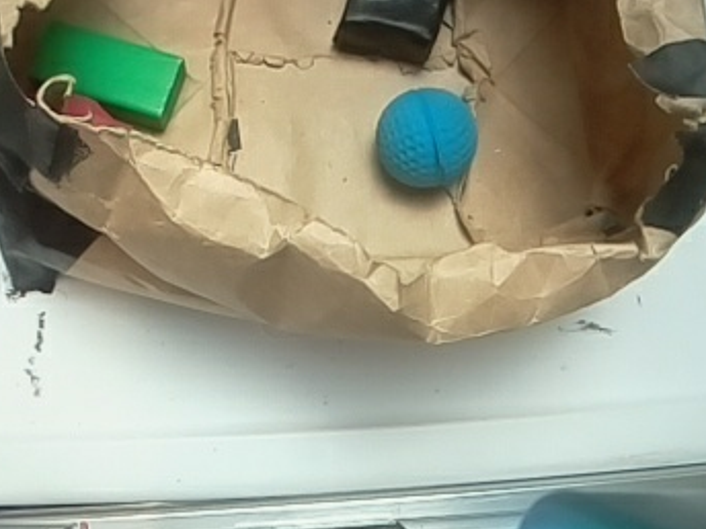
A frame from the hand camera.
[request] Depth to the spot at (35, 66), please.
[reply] around 10.9 inches
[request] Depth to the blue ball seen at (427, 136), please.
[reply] around 10.9 inches
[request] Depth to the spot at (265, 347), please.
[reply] around 11.1 inches
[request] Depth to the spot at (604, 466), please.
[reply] around 11.7 inches
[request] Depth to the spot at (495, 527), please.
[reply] around 11.3 inches
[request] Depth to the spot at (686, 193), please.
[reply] around 7.8 inches
